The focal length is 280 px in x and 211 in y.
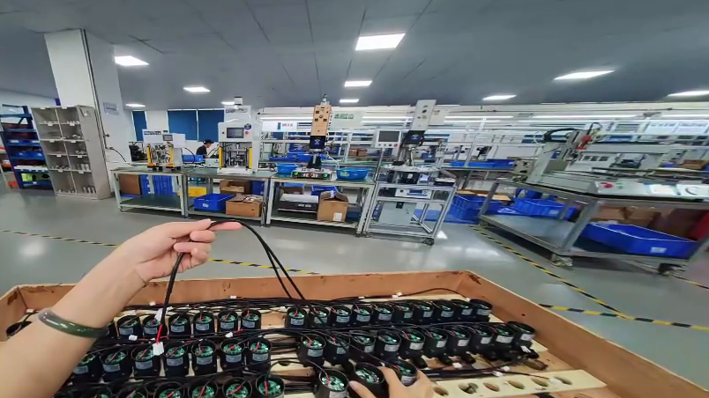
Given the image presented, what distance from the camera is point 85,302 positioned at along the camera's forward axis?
17.6 centimetres

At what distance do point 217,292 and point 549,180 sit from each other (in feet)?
13.163

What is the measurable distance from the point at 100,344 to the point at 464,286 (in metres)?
1.043

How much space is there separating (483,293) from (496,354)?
267 millimetres

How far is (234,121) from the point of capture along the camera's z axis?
315.7cm

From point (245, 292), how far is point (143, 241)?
0.542m

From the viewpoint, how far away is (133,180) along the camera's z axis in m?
4.395

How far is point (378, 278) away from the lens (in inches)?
34.56

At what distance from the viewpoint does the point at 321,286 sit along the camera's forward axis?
2.606 ft

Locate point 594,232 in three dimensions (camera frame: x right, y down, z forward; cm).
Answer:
(232.7, 51.7, 410.3)

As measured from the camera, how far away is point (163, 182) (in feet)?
14.249

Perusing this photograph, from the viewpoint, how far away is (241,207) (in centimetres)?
311.8

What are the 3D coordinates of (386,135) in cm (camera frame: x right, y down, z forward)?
(30.0, -94.3, 364.2)

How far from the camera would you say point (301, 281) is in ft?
2.487

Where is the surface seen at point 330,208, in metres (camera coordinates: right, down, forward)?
(-0.267, 0.144, 3.393)

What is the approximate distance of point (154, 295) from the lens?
570 millimetres
